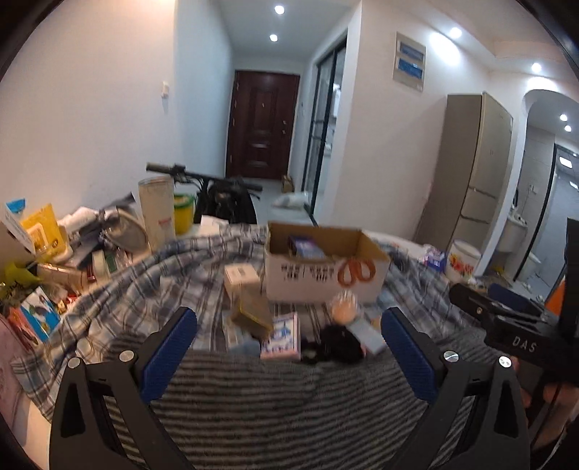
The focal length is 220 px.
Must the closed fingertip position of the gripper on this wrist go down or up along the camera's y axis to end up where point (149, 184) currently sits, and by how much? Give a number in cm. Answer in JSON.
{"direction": "up", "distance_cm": 15.6}

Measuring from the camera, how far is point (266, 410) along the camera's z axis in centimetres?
17.0

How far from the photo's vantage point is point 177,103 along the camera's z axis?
120.4 centimetres

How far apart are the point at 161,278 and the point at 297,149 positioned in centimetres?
360.0

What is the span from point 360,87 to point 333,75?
1070 millimetres

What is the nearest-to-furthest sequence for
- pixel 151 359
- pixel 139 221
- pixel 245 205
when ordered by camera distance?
pixel 151 359 < pixel 139 221 < pixel 245 205

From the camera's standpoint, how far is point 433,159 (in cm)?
160.5

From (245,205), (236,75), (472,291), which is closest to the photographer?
(472,291)

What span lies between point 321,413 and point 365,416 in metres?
0.053

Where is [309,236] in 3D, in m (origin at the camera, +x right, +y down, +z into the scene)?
(0.042, -0.017, 0.463)

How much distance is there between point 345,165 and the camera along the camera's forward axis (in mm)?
1589

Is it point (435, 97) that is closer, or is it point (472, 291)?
point (472, 291)

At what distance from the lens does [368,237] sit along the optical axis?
44.5cm

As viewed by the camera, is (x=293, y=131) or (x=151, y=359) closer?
(x=151, y=359)

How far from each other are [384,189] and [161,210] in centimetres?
171.9

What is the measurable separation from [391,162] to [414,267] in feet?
4.732

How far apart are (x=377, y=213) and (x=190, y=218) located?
5.336 ft

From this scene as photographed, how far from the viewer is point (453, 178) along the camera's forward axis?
4.689ft

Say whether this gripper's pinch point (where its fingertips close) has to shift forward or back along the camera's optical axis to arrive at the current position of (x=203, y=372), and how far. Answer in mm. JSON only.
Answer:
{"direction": "forward", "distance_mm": 55}

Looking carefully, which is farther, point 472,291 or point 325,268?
point 325,268

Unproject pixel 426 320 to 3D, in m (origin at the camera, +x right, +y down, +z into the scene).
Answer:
(0.266, 0.147, 0.352)

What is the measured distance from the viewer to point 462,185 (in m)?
1.338

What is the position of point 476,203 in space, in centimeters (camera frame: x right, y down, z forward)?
(153.1, -33.8, 131.8)

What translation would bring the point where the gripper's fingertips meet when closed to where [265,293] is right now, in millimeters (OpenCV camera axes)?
(-42, 53, 261)

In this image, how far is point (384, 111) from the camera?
1.393 meters

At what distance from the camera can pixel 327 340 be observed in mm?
276

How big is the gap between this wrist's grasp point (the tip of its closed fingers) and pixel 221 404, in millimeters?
137
